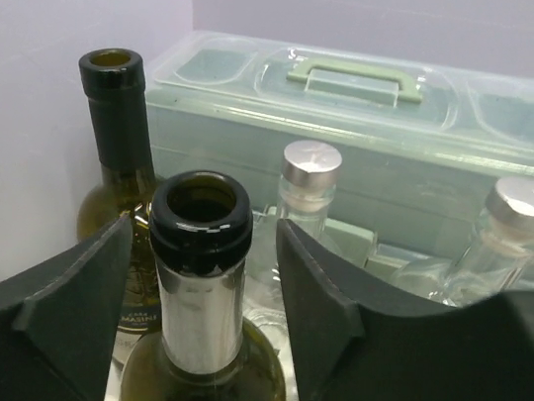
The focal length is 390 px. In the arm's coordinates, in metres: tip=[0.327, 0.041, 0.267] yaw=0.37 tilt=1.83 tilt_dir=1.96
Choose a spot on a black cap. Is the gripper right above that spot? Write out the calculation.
Black cap: pixel (219, 222)
Going straight down, the gripper lands at: (201, 313)
Error right in the picture ≈ 0.004 m
Error up in the picture ≈ -0.038 m (as if seen from straight overhead; perspective puts the point's pixel above the landing spot)
Picture right, in the arm's axes = (cos(yaw), sin(yaw)) = (cos(0.37), sin(0.37)) = (0.932, 0.362)
Picture up, in the arm's axes = (-sin(yaw), cos(yaw)) = (-0.362, 0.932)
Move = error right * picture right + error up * picture up = 0.004 * (0.932, 0.362) + (-0.038) * (-0.362, 0.932) = (0.017, -0.034) m
New position = tip + move = (0.327, 0.041) + (0.017, -0.034) = (0.344, 0.007) m
Length of the move = sqrt(0.017^2 + (-0.034)^2) = 0.038 m
Lined up (within 0.02 m)? 0.038 >= 0.02, so no
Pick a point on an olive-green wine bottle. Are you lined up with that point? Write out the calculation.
Olive-green wine bottle: pixel (210, 361)
Going straight down, the gripper lands at: (201, 313)
Error right in the picture ≈ 0.005 m
Error up in the picture ≈ -0.040 m
Picture right, in the arm's axes = (cos(yaw), sin(yaw)) = (cos(0.37), sin(0.37)) = (0.932, 0.362)
Picture up, in the arm's axes = (-sin(yaw), cos(yaw)) = (-0.362, 0.932)
Move = error right * picture right + error up * picture up = 0.005 * (0.932, 0.362) + (-0.040) * (-0.362, 0.932) = (0.019, -0.035) m
New position = tip + move = (0.327, 0.041) + (0.019, -0.035) = (0.346, 0.006) m
Length of the move = sqrt(0.019^2 + (-0.035)^2) = 0.040 m
Lined up (within 0.02 m)? 0.040 >= 0.02, so no
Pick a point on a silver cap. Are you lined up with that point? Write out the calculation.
Silver cap: pixel (312, 162)
Going straight down, the gripper lands at: (201, 313)
Error right in the picture ≈ 0.059 m
Error up in the picture ≈ 0.069 m
Picture right, in the arm's axes = (cos(yaw), sin(yaw)) = (cos(0.37), sin(0.37)) = (0.932, 0.362)
Picture up, in the arm's axes = (-sin(yaw), cos(yaw)) = (-0.362, 0.932)
Move = error right * picture right + error up * picture up = 0.059 * (0.932, 0.362) + 0.069 * (-0.362, 0.932) = (0.030, 0.086) m
New position = tip + move = (0.327, 0.041) + (0.030, 0.086) = (0.357, 0.127) m
Length of the move = sqrt(0.030^2 + 0.086^2) = 0.091 m
Lined up (within 0.02 m)? 0.091 >= 0.02, so no
